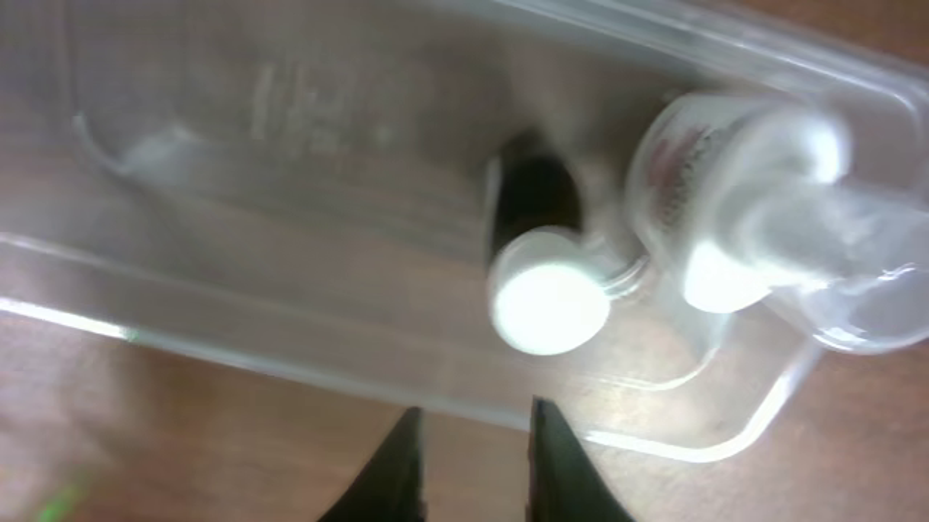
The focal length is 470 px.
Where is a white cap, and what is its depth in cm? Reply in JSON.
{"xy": [549, 302], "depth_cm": 12.4}
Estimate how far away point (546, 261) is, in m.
0.121
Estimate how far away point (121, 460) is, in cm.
31.3
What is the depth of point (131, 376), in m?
0.285
